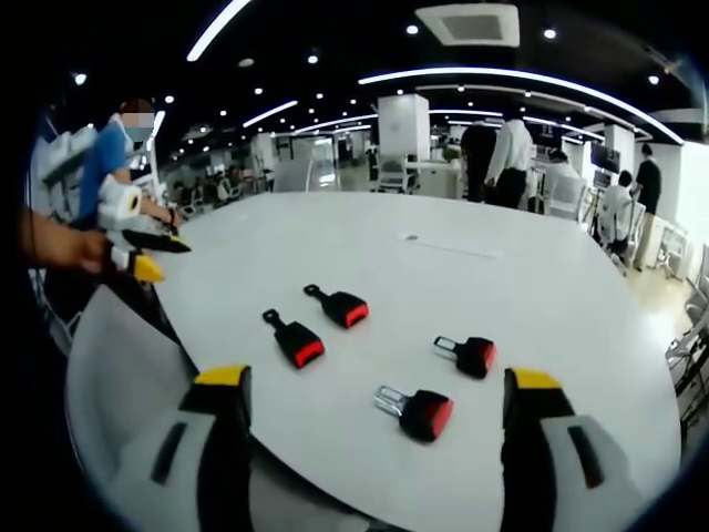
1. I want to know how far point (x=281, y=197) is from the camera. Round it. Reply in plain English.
Roughly 1.5 meters.
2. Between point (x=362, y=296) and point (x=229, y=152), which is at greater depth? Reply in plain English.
Point (x=229, y=152) lies farther out.
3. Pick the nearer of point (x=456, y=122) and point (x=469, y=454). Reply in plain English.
It's point (x=469, y=454).
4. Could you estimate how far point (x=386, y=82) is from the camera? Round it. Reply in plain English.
3.8 meters from the camera.
